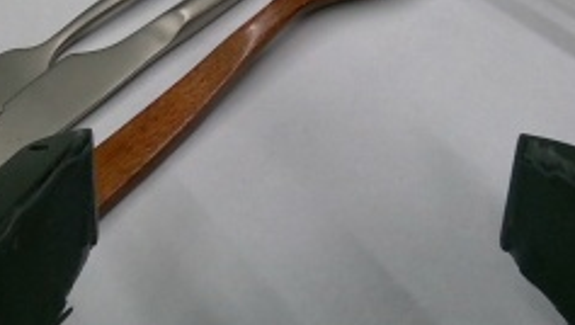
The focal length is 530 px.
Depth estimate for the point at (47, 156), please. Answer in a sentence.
The camera sees the point at (47, 156) at a depth of 0.076 m.

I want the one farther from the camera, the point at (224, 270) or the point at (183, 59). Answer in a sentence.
Of the two, the point at (224, 270) and the point at (183, 59), the farther is the point at (183, 59).

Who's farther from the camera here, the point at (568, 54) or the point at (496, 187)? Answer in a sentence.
Between the point at (496, 187) and the point at (568, 54), the one that lies farther from the camera is the point at (568, 54).

